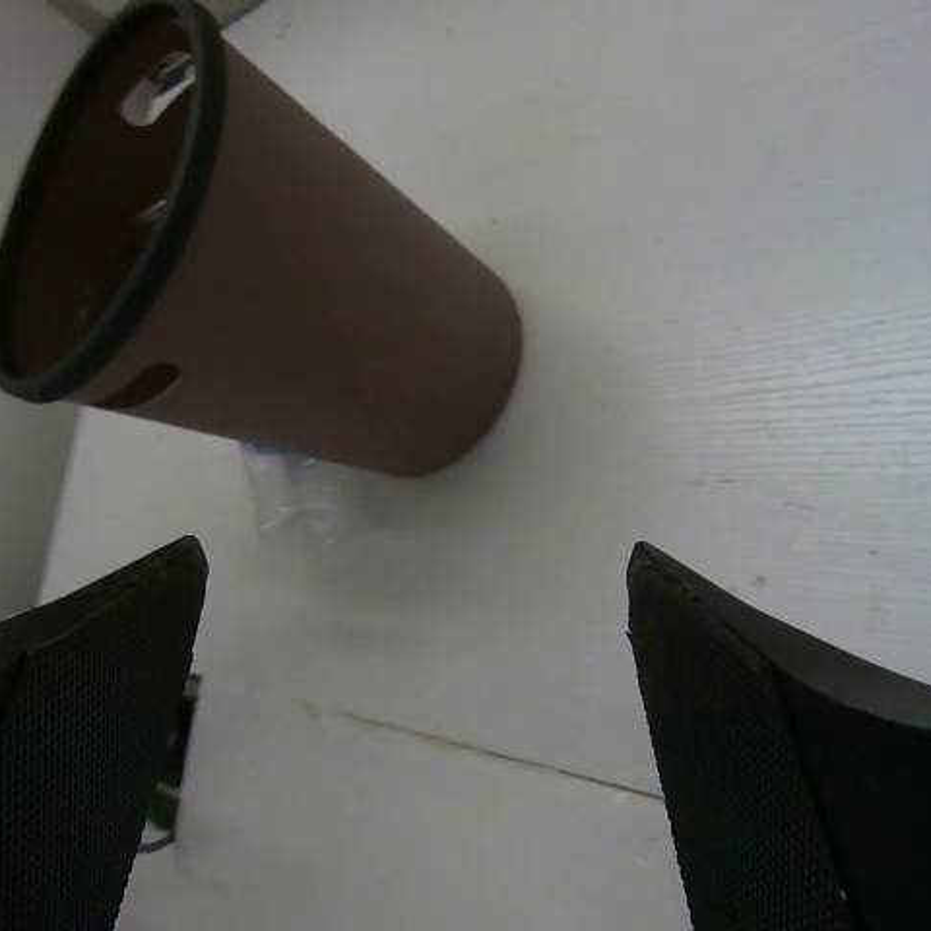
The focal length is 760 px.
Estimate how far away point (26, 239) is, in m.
0.405
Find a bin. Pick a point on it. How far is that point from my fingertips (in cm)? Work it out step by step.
Where the fingertips would meet: at (414, 562), depth ≈ 14.9 cm
Bin: at (291, 291), depth ≈ 33.1 cm
Forward = object depth - fingertip depth = 33.1 - 14.9 = 18.2 cm
Right of the fingertips ≈ -6.1 cm
Down from the fingertips ≈ -9.7 cm
Straight-line distance = sqrt(forward^2 + right^2 + down^2) = sqrt(18.2^2 + (-6.1)^2 + (-9.7)^2) = 21.5 cm
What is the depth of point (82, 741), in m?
0.101
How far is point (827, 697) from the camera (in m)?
0.076
